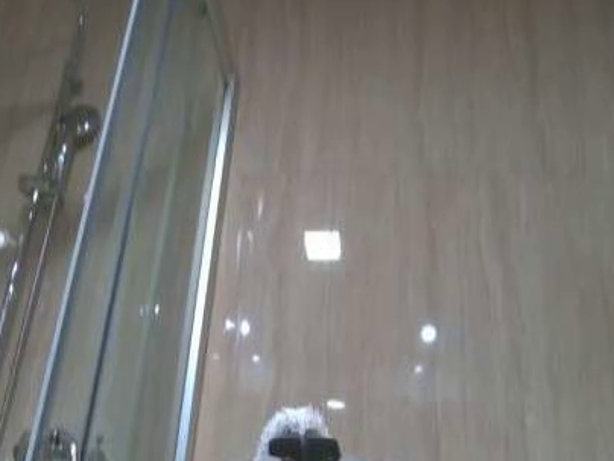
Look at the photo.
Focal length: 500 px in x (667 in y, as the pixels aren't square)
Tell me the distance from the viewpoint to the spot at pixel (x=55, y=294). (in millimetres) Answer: approx. 1240 millimetres
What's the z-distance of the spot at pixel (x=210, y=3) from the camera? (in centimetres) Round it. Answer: approx. 125 centimetres
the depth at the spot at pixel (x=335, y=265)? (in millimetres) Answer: approx. 1216 millimetres
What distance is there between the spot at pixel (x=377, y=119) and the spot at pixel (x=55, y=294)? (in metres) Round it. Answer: approx. 0.92 metres
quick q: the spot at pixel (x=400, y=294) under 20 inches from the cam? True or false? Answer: false
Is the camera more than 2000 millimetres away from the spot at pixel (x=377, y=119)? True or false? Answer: false
